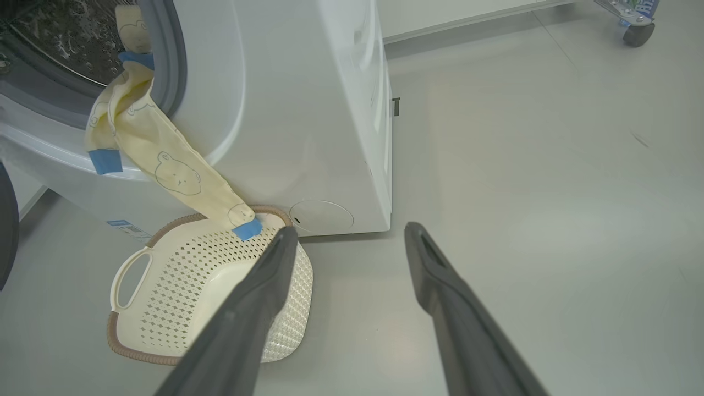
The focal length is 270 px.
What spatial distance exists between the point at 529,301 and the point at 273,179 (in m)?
0.418

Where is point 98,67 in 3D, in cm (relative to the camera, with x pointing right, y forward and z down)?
(-40.2, 41.1, -24.0)

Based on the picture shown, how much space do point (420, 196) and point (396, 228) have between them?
3.61 inches

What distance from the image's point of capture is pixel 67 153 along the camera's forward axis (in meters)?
0.413

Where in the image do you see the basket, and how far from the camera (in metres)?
(131, 352), 0.349 metres

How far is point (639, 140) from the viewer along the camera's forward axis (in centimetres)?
49.9

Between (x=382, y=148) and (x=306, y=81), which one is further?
(x=382, y=148)

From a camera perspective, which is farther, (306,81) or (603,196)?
(603,196)

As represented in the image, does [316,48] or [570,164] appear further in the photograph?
[570,164]

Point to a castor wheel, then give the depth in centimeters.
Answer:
(632, 28), 61.6 centimeters

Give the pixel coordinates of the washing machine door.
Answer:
[6, 225]

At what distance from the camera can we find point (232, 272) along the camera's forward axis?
1.884 feet

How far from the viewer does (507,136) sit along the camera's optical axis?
59.4 cm

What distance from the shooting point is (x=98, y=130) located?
1.086 ft

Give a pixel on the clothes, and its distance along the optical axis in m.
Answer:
[164,159], 0.391 m

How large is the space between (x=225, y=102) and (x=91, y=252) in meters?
0.786

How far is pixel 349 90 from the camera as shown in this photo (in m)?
0.285

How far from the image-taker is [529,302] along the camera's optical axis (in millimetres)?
400

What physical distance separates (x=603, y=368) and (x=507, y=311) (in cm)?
12.6

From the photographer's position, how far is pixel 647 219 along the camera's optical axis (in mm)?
417

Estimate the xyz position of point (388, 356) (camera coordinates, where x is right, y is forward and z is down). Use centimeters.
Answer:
(5.3, 41.0, 20.7)
